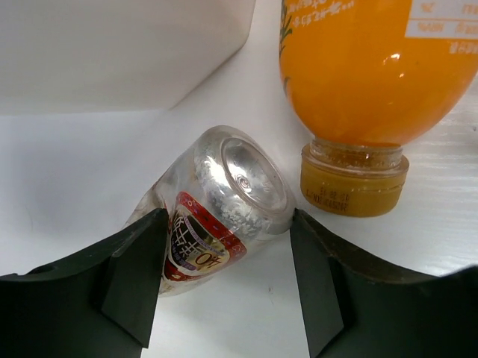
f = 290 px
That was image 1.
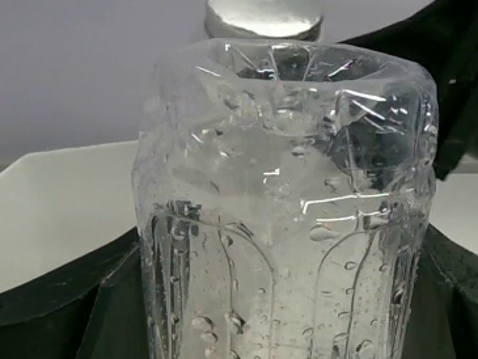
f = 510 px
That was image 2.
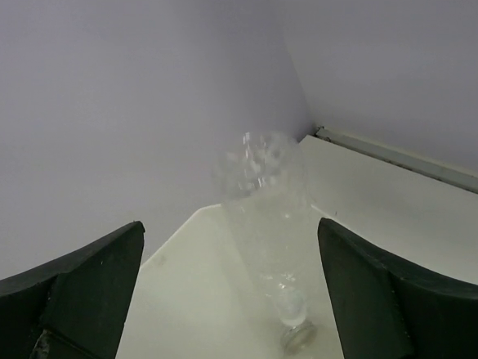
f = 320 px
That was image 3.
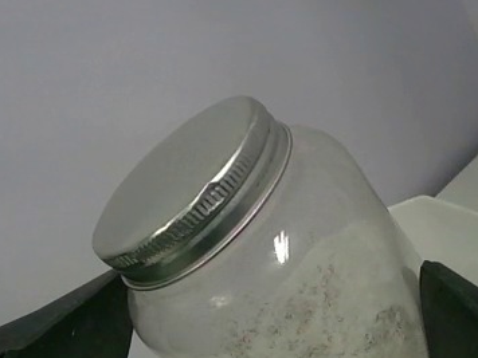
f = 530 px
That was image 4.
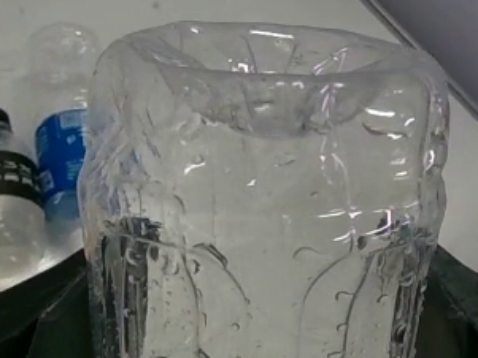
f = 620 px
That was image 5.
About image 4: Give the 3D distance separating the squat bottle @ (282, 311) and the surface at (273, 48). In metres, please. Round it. Somewhere around 0.50 metres.
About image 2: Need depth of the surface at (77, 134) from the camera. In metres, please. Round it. The depth is 0.75 metres.
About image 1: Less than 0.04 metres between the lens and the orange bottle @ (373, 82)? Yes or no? No
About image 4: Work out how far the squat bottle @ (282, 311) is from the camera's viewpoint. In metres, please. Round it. Its depth is about 0.12 metres.
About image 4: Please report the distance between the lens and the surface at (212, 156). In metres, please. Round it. The surface at (212, 156) sits about 0.13 metres away.
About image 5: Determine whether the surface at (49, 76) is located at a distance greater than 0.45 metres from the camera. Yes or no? Yes
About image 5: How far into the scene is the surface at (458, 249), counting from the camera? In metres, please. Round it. 0.64 metres.
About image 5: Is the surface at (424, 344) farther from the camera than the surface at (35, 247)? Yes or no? No
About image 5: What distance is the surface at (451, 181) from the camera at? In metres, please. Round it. Close to 0.69 metres.
